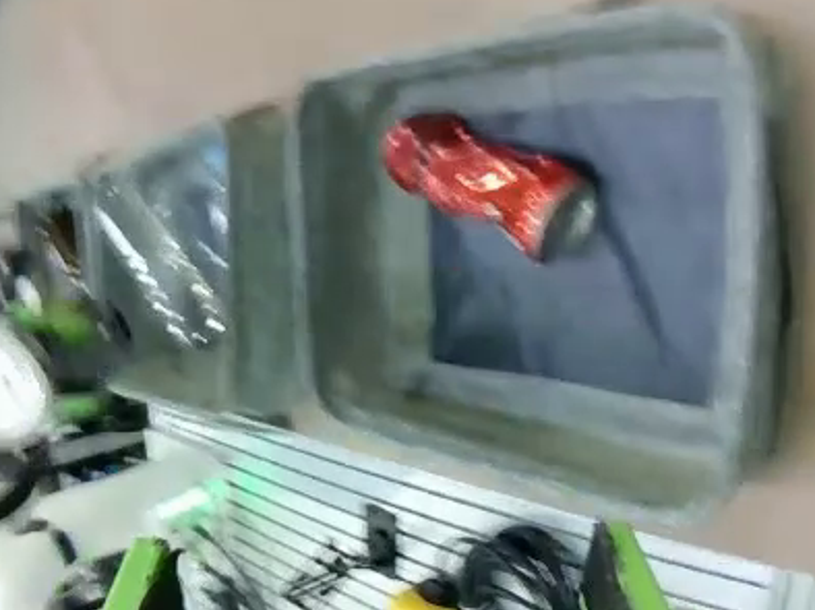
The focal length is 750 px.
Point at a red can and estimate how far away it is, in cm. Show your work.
Pixel: (487, 185)
Opposite edges: (471, 215), (507, 145)
Apparent size = √((507 - 471)² + (215 - 145)²) = 79 px
True size ≈ 4.4 cm
Distance = focal length × true size / apparent size = 750 × 4.4 / 79 = 41.8 cm
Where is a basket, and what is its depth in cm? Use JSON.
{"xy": [611, 302], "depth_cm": 40.0}
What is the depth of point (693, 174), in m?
0.347
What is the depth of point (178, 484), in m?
1.093
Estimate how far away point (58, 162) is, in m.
0.983
